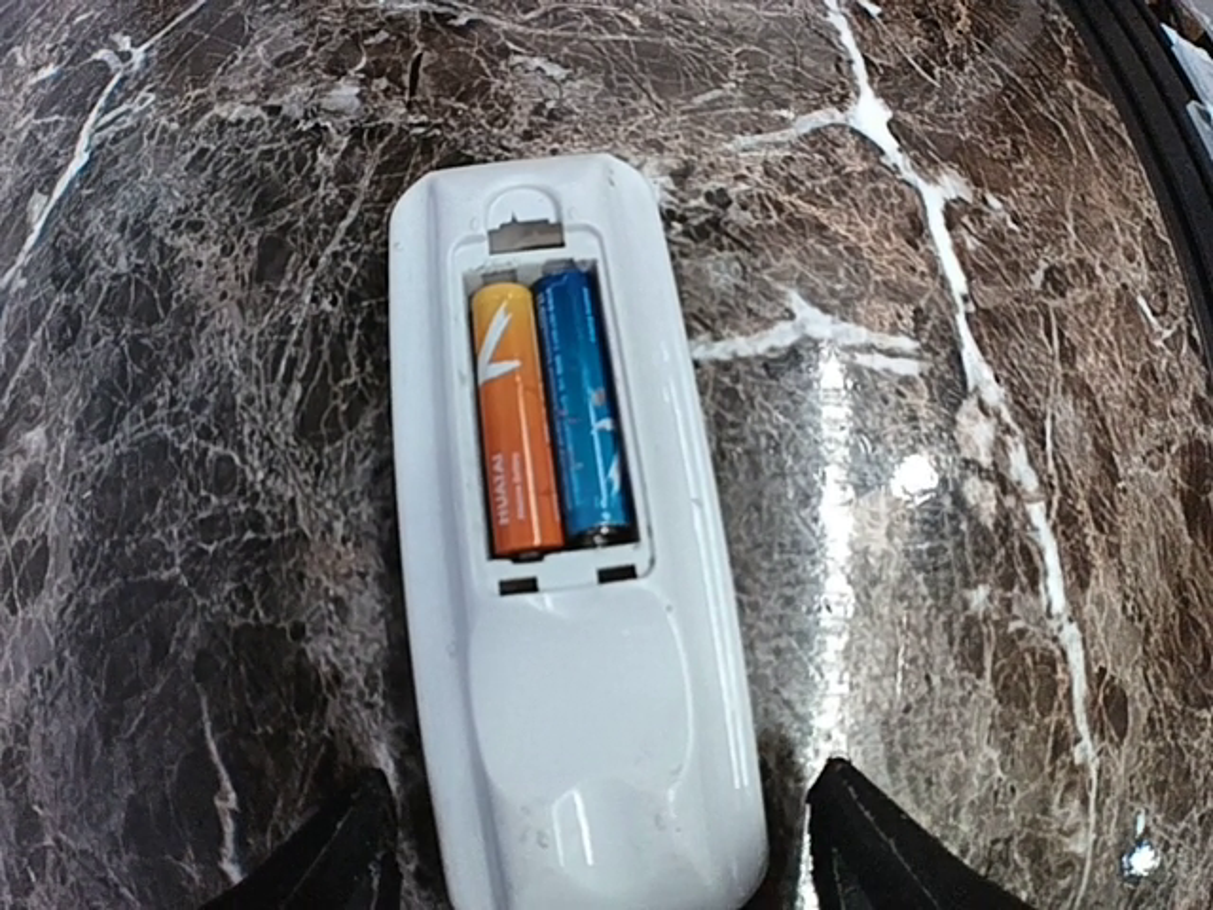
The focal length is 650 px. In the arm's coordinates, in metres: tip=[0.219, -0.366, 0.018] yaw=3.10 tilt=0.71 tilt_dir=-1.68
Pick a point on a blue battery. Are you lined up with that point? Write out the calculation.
Blue battery: at (596, 503)
Going straight down, the gripper lands at: (606, 802)
Gap right in the image ≈ -0.002 m
Gap up in the image ≈ 0.045 m
Image right, in the arm's axes = (cos(yaw), sin(yaw)) = (cos(3.10), sin(3.10)) = (-0.999, 0.042)
Image up, in the arm's axes = (-sin(yaw), cos(yaw)) = (-0.042, -0.999)
Move = gap right * image right + gap up * image up = -0.002 * (-0.999, 0.042) + 0.045 * (-0.042, -0.999) = (0.000, -0.045) m
New position = tip + move = (0.219, -0.366) + (0.000, -0.045) = (0.219, -0.411) m
Distance to move = sqrt(0.000^2 + (-0.045)^2) = 0.045 m
Lined up (within 0.02 m)? 0.045 >= 0.02, so no
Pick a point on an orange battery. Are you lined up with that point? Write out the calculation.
Orange battery: at (520, 469)
Going straight down, the gripper lands at: (606, 802)
Gap right in the image ≈ -0.013 m
Gap up in the image ≈ 0.050 m
Image right, in the arm's axes = (cos(yaw), sin(yaw)) = (cos(3.10), sin(3.10)) = (-0.999, 0.042)
Image up, in the arm's axes = (-sin(yaw), cos(yaw)) = (-0.042, -0.999)
Move = gap right * image right + gap up * image up = -0.013 * (-0.999, 0.042) + 0.050 * (-0.042, -0.999) = (0.011, -0.050) m
New position = tip + move = (0.219, -0.366) + (0.011, -0.050) = (0.230, -0.416) m
Distance to move = sqrt(0.011^2 + (-0.050)^2) = 0.051 m
Lined up (within 0.02 m)? 0.051 >= 0.02, so no
